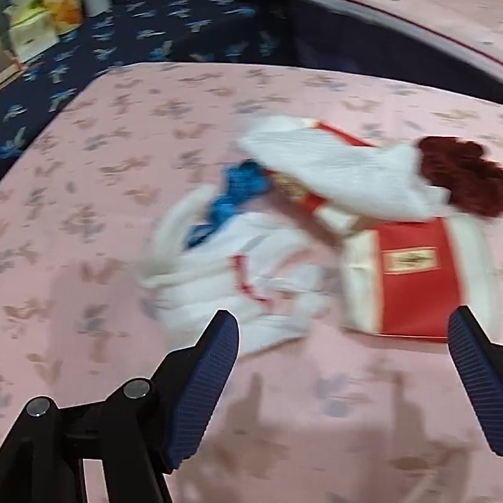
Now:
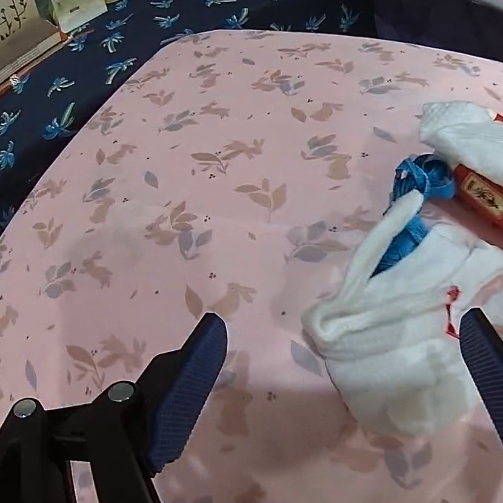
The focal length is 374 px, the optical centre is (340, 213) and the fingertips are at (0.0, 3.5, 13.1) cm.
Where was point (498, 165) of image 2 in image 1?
[284, 162]
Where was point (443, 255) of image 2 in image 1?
[240, 234]
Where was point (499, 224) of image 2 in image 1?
[303, 211]
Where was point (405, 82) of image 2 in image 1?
[272, 101]
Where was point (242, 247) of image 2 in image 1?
[122, 234]
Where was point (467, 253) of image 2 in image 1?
[268, 233]
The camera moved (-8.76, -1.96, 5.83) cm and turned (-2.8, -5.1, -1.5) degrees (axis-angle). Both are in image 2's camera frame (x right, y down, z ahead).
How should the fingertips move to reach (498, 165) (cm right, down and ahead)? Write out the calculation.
In image 1: (284, 162)
Lens distortion: noticeable, but triangulation still works here
With the camera's turn undone = (284, 162) rotated by (2.8, 5.1, 1.5) degrees = (319, 143)
Disparity in x = 319 - 498 = -179 px
Pixels from centre = 319 - 340 = -21 px
Depth = (focal length * move right - pixels from centre * move ahead) / disparity = (374 * (-8.76) - (-21) * 5.83) / (-179) = (-3276.24 - (-122.43)) / (-179) = -3153.81 / (-179) = 17.6 cm
Right of the camera: about 8.0 cm
Down from the camera: about -2.4 cm
Offset = (right, down, depth) - fingertips = (8.0, -2.4, 17.6) - (0.0, 3.5, 13.1) = (8.0, -5.9, 4.5) cm
Would closing now pinch that exact spot? no
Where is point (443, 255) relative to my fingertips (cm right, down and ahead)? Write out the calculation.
In image 1: (240, 234)
Lens distortion: small
With the camera's turn undone = (240, 234) rotated by (2.8, 5.1, 1.5) degrees = (275, 213)
Disparity in x = 275 - 443 = -168 px
Pixels from centre = 275 - 340 = -65 px
Depth = (focal length * move right - pixels from centre * move ahead) / disparity = (374 * (-8.76) - (-65) * 5.83) / (-168) = (-3276.24 - (-378.95)) / (-168) = -2897.29 / (-168) = 17.2 cm
Right of the camera = (x - centre x) * depth / focal length = (443 - 340) * 17.2 / 374 = 4.7 cm
Down from the camera = (y - centre y) * depth / focal length = (255 - 213) * 17.2 / 374 = 1.9 cm
Offset = (right, down, depth) - fingertips = (4.7, 1.9, 17.2) - (0.0, 3.5, 13.1) = (4.7, -1.6, 4.1) cm
Would closing now pinch that exact spot? no
